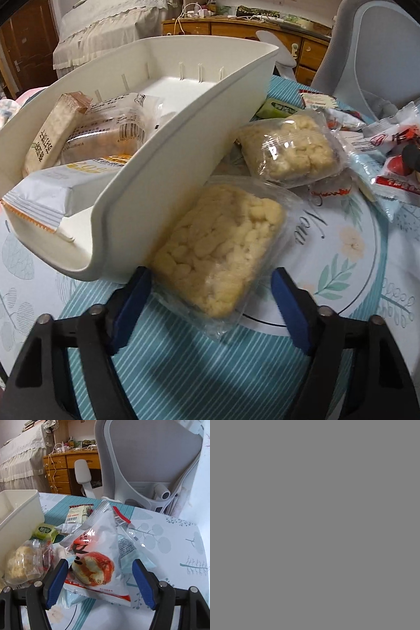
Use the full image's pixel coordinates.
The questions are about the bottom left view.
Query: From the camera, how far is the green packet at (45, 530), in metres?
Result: Depth: 0.237 m.
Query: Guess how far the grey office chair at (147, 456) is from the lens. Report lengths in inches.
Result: Maybe 12.8 in.
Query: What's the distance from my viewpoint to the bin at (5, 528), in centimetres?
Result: I'd say 15.6 cm.
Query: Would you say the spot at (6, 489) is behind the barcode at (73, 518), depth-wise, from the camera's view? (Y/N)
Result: Y
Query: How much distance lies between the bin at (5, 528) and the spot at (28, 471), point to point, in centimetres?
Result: About 136.0 cm, straight-line.
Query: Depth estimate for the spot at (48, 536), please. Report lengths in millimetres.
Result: Its depth is about 225 mm.
